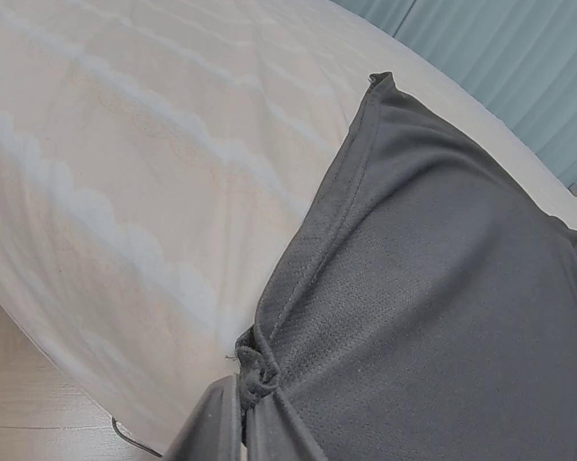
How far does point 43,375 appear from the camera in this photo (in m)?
0.342

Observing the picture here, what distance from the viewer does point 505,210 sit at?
1.010 feet

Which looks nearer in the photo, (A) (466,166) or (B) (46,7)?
(B) (46,7)

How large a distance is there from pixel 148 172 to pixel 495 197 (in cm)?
35.8

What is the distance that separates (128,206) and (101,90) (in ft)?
0.295

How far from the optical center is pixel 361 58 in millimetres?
479

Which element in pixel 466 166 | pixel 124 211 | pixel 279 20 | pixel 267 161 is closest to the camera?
pixel 124 211

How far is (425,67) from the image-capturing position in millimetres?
871

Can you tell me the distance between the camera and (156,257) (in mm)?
116

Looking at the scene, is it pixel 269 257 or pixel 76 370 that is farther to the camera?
pixel 76 370

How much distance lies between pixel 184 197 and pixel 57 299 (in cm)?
9.8

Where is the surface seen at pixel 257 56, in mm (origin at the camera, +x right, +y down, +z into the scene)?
(-26, -169, 264)

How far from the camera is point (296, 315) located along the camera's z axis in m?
0.131

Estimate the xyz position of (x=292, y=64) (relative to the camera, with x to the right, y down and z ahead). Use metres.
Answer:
(0.008, -0.177, 0.295)

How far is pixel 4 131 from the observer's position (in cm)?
11.4

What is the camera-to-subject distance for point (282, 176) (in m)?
0.170

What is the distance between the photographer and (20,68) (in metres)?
0.132

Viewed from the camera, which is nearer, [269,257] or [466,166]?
[269,257]

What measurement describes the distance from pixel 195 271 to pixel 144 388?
0.093 metres

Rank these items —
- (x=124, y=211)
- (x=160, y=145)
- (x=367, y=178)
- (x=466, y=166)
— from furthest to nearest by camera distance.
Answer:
(x=466, y=166), (x=367, y=178), (x=160, y=145), (x=124, y=211)

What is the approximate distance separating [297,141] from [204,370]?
15.5 centimetres

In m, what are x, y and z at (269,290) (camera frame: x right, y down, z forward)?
(-0.008, 0.025, 0.123)

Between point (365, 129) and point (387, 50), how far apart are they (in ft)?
2.021
